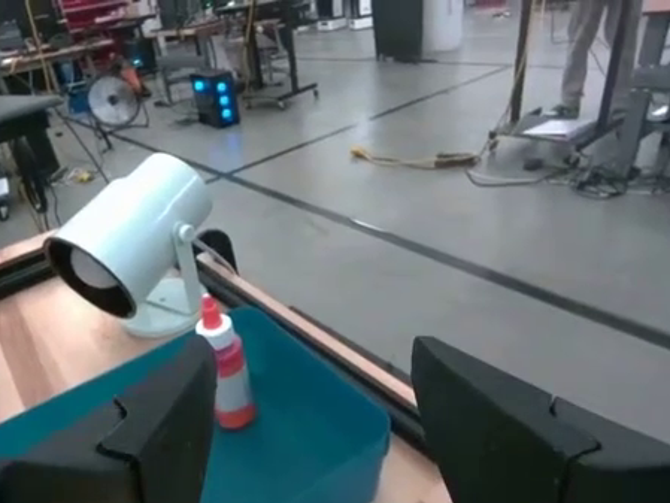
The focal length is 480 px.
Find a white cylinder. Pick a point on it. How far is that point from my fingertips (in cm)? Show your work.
Where the fingertips would meet: at (315, 353), depth ~ 10.9 cm
White cylinder: at (115, 238), depth ~ 44.0 cm
Forward = object depth - fingertip depth = 44.0 - 10.9 = 33.1 cm
Right of the fingertips ~ -15.0 cm
Down from the fingertips ~ -4.8 cm
Total distance = sqrt(forward**2 + right**2 + down**2) = sqrt(33.1**2 + (-15.0)**2 + (-4.8)**2) = 36.7 cm
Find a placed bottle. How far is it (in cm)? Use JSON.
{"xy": [235, 411], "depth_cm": 38.5}
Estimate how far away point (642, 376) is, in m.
1.396
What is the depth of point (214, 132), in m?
4.429
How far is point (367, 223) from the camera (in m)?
2.499
